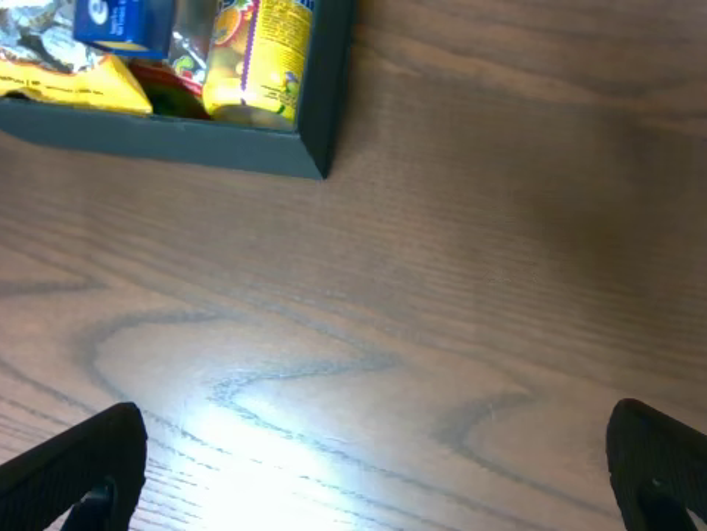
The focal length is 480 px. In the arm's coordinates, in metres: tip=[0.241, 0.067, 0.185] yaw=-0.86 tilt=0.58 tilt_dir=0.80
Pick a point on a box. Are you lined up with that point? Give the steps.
Box: at (205, 142)
Where the gripper would land: (390, 371)
Error right in the image ≈ -0.097 m
Error up in the image ≈ 0.123 m
Image right, in the arm's axes = (cos(yaw), sin(yaw)) = (cos(-0.86), sin(-0.86)) = (0.652, -0.758)
Image up, in the arm's axes = (-sin(yaw), cos(yaw)) = (0.758, 0.652)
Move = error right × image right + error up × image up = -0.097 × (0.652, -0.758) + 0.123 × (0.758, 0.652) = (0.030, 0.154) m
New position = tip + move = (0.241, 0.067) + (0.030, 0.154) = (0.271, 0.221) m
Distance to move = √(0.030² + 0.154²) = 0.157 m
Lined up (within 0.02 m)? 0.157 ≥ 0.02, so no
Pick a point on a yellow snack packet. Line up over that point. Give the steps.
Yellow snack packet: at (9, 50)
Where the gripper would land: (390, 371)
Error right in the image ≈ -0.189 m
Error up in the image ≈ 0.161 m
Image right, in the arm's axes = (cos(yaw), sin(yaw)) = (cos(-0.86), sin(-0.86)) = (0.652, -0.758)
Image up, in the arm's axes = (-sin(yaw), cos(yaw)) = (0.758, 0.652)
Move = error right × image right + error up × image up = -0.189 × (0.652, -0.758) + 0.161 × (0.758, 0.652) = (-0.001, 0.248) m
New position = tip + move = (0.241, 0.067) + (-0.001, 0.248) = (0.240, 0.315) m
Distance to move = √((-0.001)² + 0.248²) = 0.248 m
Lined up already (within 0.02 m)? 0.248 ≥ 0.02, so no
